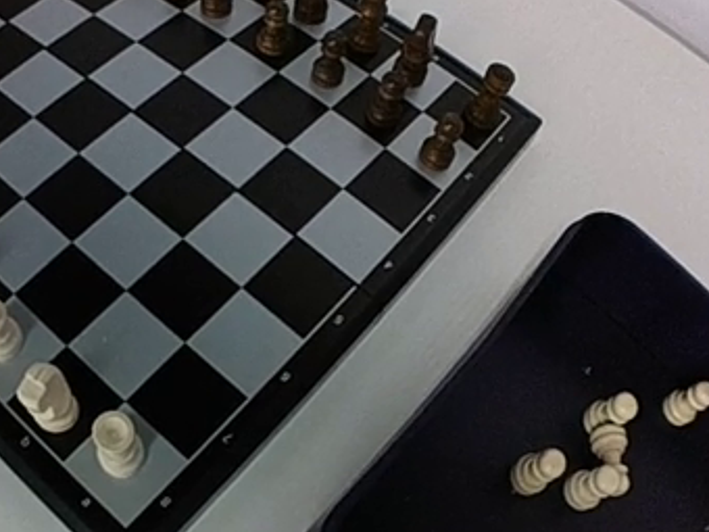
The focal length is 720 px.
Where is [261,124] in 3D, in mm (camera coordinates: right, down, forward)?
(-40, -63, 314)

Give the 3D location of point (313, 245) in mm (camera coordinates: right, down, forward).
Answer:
(-16, -8, 290)

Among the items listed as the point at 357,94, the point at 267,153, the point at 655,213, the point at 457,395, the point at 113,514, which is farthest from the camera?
the point at 655,213

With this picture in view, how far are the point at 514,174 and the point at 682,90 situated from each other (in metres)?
0.16

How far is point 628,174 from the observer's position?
370 mm

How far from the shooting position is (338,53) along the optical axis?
31.6 centimetres

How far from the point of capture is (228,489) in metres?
0.25

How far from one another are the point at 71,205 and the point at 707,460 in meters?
0.30

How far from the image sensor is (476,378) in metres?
0.29

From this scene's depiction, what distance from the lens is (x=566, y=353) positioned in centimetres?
30.6

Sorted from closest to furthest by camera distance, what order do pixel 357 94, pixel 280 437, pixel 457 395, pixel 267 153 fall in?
pixel 280 437 < pixel 457 395 < pixel 267 153 < pixel 357 94

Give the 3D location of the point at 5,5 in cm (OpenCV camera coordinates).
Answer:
(-17.6, -14.1, 32.7)

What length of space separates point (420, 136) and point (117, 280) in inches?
5.97

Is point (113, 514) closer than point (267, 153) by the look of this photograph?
Yes

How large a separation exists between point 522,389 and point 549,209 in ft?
0.32

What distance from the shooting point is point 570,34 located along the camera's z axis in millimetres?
416

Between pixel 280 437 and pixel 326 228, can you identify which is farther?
pixel 326 228

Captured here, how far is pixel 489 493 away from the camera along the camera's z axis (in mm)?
271

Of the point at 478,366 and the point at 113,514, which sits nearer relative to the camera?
the point at 113,514

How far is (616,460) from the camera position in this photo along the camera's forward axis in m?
0.27

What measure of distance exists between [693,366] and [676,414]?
0.02 meters

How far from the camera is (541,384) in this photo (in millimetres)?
297

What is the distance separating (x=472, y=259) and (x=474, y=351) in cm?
9.1
